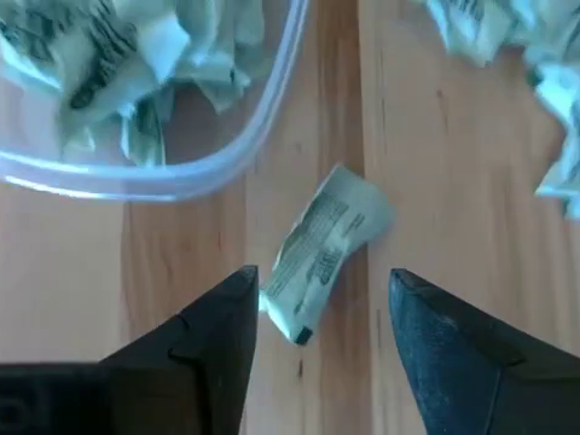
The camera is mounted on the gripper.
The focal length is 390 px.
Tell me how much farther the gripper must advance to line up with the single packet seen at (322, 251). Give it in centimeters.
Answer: 2.7 cm
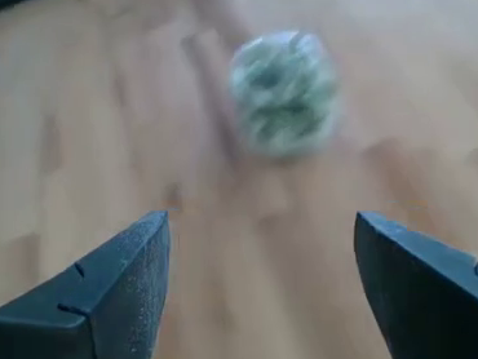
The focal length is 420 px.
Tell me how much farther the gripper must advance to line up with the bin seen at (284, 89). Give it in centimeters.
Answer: 32.7 cm
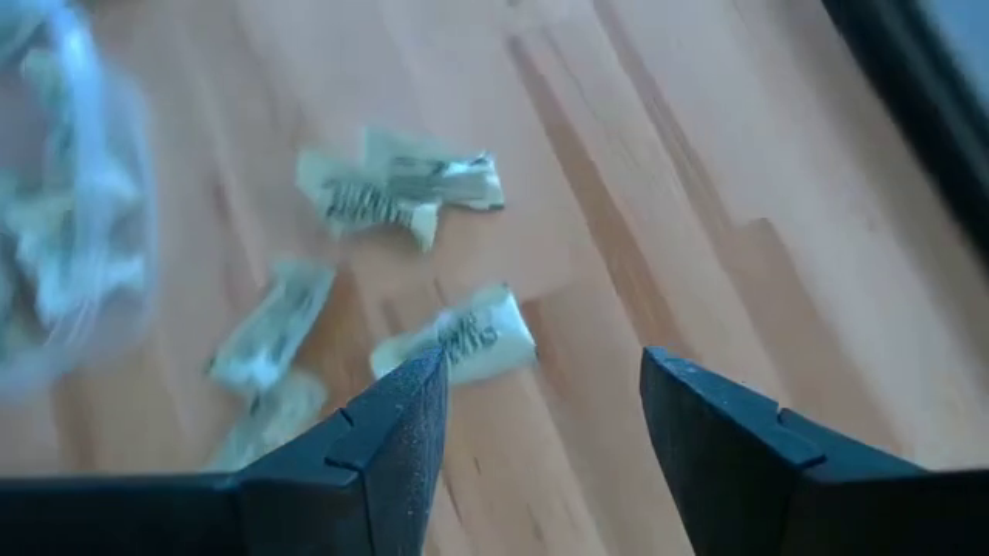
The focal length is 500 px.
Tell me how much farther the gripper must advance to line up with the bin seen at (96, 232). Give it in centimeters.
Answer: 9.8 cm
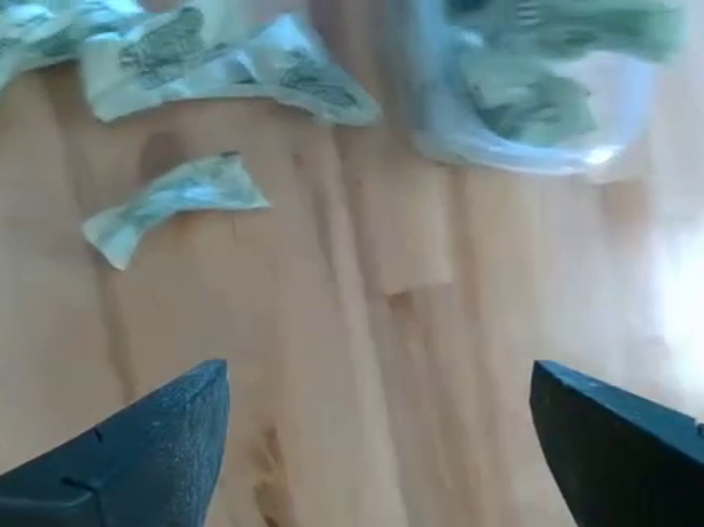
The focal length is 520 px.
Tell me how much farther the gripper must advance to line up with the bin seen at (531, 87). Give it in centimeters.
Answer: 11.7 cm
